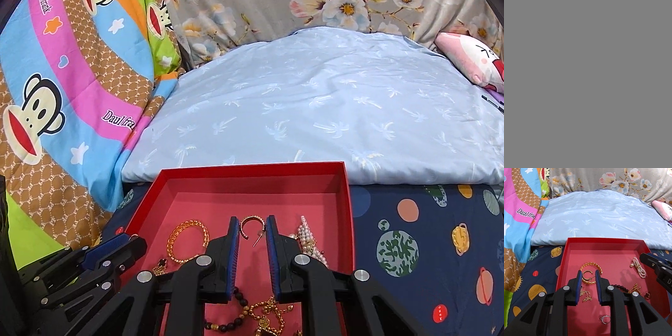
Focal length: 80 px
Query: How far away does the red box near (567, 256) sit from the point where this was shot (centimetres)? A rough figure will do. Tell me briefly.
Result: It's 20cm away.
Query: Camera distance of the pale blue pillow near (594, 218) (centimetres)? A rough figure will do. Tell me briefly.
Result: Depth: 33cm.
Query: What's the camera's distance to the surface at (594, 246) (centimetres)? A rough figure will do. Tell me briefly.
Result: Roughly 24cm.
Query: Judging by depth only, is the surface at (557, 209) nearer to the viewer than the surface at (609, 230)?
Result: No.
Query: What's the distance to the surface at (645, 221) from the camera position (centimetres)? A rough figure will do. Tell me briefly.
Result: About 37cm from the camera.
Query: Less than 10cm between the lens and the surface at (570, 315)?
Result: No.
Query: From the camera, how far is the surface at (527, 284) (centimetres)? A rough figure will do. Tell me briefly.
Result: The depth is 17cm.
